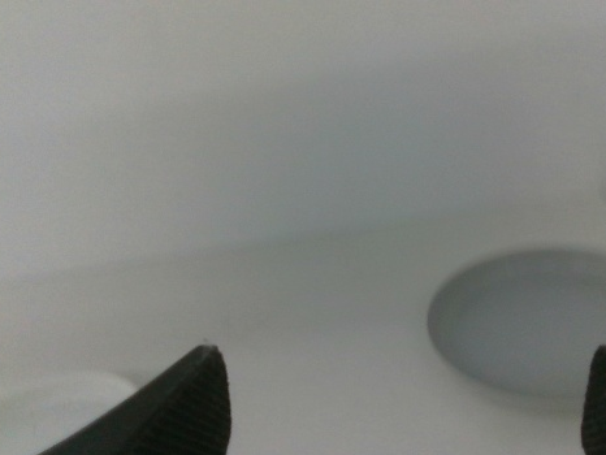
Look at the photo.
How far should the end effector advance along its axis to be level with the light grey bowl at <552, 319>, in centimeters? approximately 29.1 centimeters
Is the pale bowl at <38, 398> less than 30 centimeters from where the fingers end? no
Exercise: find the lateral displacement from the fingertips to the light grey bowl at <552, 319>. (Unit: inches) right: 4.9 inches
